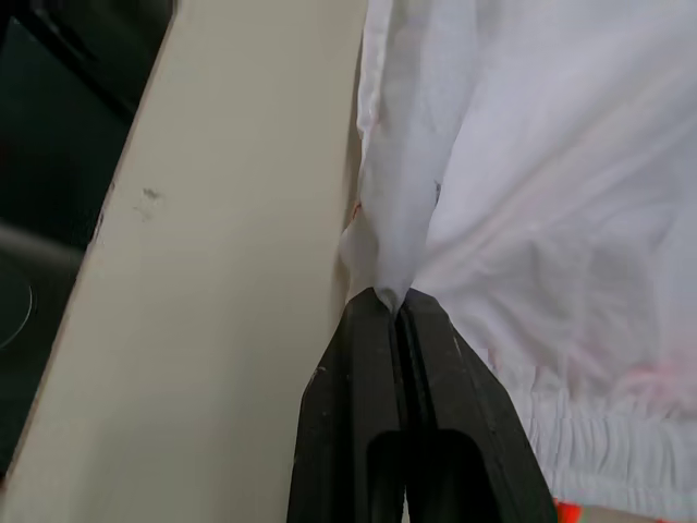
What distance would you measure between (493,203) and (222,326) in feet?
0.270

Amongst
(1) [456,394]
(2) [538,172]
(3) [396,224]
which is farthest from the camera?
(2) [538,172]

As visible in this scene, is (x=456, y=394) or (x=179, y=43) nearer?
(x=456, y=394)

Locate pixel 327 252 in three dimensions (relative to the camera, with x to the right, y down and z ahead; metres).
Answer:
(-0.005, -0.003, 0.131)

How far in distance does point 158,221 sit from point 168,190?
0.42 inches

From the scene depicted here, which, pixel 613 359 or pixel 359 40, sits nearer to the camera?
pixel 613 359

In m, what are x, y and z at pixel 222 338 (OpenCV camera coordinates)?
(-0.034, 0.022, 0.123)

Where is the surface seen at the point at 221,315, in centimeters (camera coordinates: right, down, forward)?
(-3.5, 1.6, 12.5)

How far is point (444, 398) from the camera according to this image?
0.061 m

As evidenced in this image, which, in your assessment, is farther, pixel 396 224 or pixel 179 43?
pixel 179 43

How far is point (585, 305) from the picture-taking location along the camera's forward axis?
0.354 ft

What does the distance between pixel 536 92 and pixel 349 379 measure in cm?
10.8

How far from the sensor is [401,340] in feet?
0.246

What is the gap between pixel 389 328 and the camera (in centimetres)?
7.6

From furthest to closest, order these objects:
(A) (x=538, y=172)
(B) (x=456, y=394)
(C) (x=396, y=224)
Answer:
(A) (x=538, y=172) > (C) (x=396, y=224) > (B) (x=456, y=394)

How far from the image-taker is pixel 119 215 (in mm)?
131

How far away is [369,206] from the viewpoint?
8.7 cm

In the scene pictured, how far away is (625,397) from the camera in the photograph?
105 mm

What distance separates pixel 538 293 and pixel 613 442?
1.54 inches

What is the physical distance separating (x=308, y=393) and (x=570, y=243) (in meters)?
0.081

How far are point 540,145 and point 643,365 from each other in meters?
0.064

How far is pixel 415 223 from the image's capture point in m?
0.086

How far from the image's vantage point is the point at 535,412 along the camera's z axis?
10.2 centimetres
